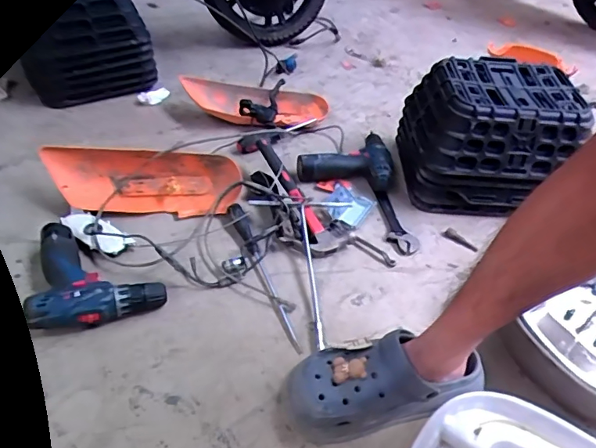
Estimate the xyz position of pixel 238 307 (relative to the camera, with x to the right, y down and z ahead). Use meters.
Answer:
(-0.090, 0.125, 0.730)

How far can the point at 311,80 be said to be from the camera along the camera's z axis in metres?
1.287

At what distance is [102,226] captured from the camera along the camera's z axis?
2.592 ft

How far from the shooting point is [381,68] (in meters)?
1.411

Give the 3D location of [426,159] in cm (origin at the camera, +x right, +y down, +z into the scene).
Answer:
(23.1, -11.6, 87.5)

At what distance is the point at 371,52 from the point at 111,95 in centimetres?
80.3

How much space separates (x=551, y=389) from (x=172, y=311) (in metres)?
0.541

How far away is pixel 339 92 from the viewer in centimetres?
127.0

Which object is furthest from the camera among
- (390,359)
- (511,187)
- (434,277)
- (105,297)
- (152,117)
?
(152,117)

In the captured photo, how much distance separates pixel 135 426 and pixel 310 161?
55.3 cm

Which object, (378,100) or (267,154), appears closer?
(267,154)

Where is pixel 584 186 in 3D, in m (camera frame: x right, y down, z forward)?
(0.241, -0.031, 0.410)

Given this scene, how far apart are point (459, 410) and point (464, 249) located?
1.109 ft

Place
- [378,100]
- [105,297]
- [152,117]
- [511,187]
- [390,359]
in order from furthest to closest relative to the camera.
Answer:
[378,100], [152,117], [511,187], [105,297], [390,359]

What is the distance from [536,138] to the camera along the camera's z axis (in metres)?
0.851

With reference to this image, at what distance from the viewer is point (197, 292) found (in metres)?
0.744

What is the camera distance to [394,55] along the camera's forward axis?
4.894 ft

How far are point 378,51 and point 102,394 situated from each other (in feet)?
4.142

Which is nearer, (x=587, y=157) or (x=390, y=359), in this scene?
(x=587, y=157)

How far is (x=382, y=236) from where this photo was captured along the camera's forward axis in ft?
2.848

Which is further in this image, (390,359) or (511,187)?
(511,187)

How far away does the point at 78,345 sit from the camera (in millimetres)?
652

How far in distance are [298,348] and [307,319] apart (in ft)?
0.159
